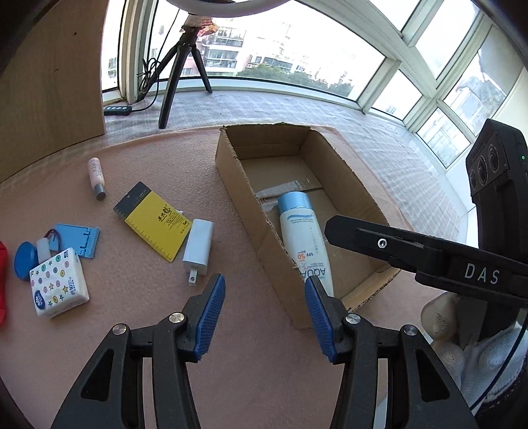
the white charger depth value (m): 0.182
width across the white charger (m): 0.024
